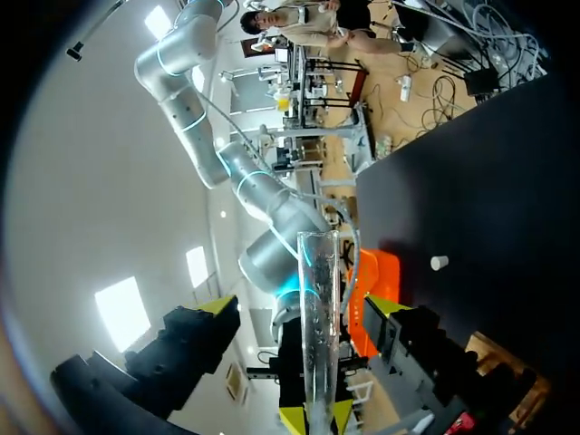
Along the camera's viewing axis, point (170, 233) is 2.21 meters out.
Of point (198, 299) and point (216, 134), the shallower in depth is point (198, 299).
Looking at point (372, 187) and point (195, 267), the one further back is point (195, 267).
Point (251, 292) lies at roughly 5.31 meters from the camera.
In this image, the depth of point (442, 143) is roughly 0.22 meters.
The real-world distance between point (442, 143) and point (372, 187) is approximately 0.30 meters.
